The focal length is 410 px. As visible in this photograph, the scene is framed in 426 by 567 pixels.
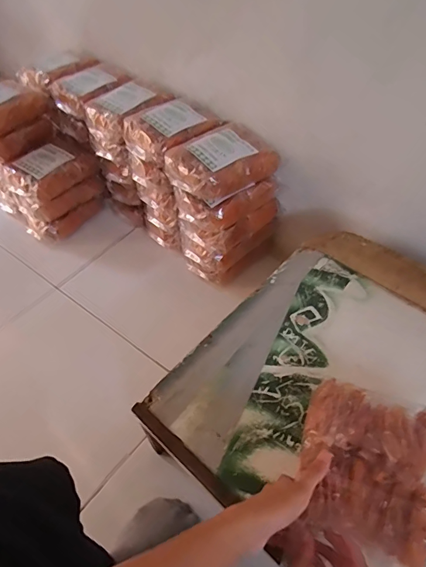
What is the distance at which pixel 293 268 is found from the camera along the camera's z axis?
687mm

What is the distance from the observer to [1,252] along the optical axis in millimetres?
1065

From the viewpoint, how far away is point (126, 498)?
2.101 ft

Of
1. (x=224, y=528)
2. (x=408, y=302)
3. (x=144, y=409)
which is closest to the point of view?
(x=224, y=528)

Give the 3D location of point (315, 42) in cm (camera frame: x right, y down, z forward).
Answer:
(13.8, -32.5, 55.4)

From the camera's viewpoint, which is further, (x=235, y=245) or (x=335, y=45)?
(x=235, y=245)

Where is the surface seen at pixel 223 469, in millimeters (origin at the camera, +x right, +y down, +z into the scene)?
(13, 229, 508)

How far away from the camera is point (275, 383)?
1.870 feet

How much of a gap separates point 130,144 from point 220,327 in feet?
1.43

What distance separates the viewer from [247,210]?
0.79m

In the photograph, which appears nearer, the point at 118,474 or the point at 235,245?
the point at 118,474

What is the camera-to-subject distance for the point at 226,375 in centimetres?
58.4

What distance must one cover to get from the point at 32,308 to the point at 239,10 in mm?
695

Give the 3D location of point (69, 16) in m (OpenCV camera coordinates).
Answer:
(-0.398, -0.744, 1.146)

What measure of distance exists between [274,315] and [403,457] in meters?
0.26

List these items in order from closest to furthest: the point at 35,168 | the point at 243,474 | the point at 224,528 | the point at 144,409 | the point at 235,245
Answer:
the point at 224,528 < the point at 243,474 < the point at 144,409 < the point at 235,245 < the point at 35,168

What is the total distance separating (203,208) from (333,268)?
0.25m

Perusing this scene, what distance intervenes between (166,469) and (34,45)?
51.13 inches

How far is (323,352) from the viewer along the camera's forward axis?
23.34 inches

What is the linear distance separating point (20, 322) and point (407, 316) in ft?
2.45

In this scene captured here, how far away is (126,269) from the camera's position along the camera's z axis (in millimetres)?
967

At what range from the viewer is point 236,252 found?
84.4cm
